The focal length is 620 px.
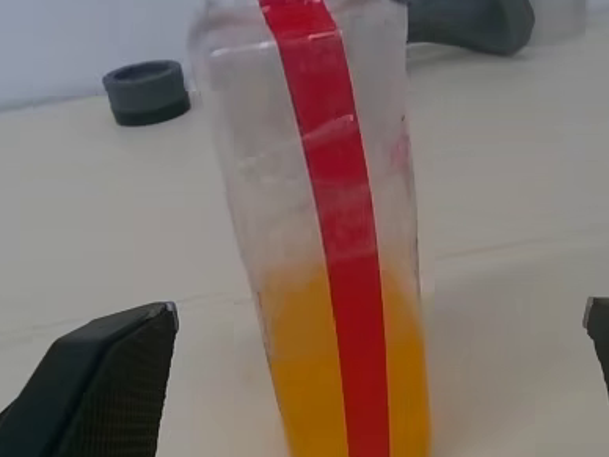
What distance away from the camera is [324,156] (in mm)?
132

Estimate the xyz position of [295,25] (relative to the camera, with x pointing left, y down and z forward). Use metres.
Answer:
(0.001, -0.039, 0.122)

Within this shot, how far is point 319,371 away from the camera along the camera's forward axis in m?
0.154

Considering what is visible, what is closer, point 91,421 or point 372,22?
point 91,421

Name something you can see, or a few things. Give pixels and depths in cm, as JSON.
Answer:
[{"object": "orange drink", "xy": [344, 393], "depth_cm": 15.7}]

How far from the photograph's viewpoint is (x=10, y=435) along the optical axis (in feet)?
0.207

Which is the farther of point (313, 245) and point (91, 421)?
point (313, 245)

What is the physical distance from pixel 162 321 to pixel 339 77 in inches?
2.41

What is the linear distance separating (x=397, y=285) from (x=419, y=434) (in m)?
0.050

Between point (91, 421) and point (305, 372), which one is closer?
point (91, 421)

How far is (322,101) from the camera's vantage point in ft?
0.417

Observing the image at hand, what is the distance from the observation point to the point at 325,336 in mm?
149

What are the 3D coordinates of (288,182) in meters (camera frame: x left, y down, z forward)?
(0.003, -0.010, 0.133)

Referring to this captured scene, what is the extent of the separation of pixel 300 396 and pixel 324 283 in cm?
3.5

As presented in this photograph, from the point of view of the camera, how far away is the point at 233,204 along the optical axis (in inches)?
5.43

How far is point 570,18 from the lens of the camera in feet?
1.780

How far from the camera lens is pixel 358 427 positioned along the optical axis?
163 millimetres
